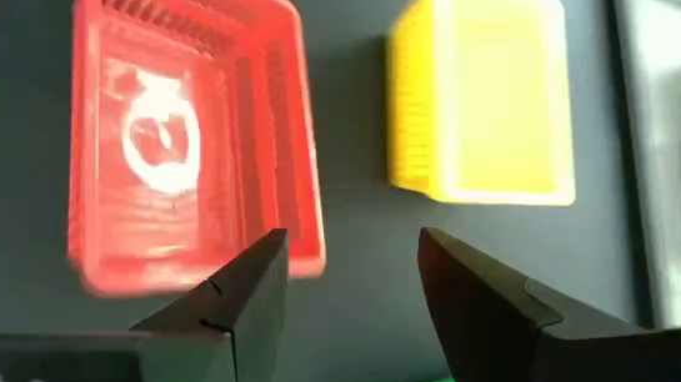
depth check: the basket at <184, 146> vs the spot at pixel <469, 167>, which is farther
The spot at pixel <469, 167>.
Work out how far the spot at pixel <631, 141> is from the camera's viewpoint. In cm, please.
44.0 cm.
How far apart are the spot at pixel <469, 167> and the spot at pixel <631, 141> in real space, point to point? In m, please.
0.239 m.
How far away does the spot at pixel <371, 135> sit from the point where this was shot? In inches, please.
11.7 in.
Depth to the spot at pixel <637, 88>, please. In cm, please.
45.2 cm.
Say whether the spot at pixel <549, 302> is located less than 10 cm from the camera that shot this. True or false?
True.
